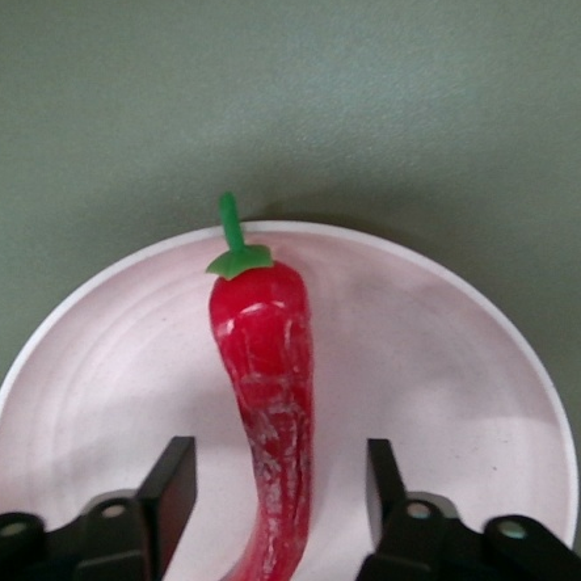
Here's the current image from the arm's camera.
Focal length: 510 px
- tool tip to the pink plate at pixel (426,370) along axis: 0.014 m
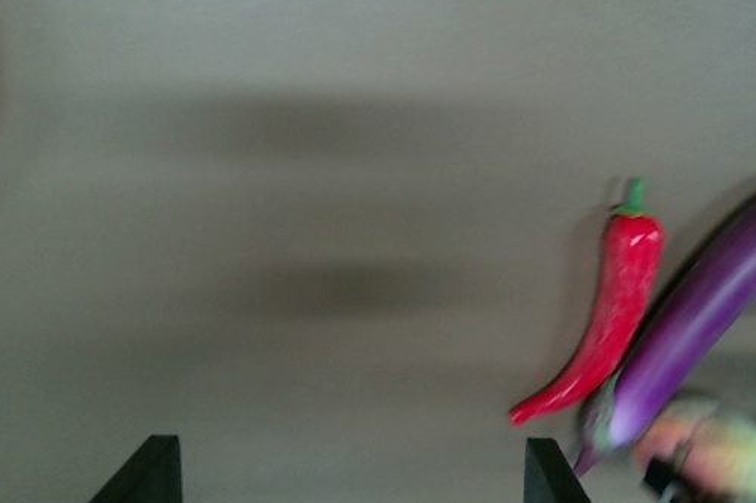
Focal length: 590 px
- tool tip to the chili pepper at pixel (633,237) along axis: 0.187 m
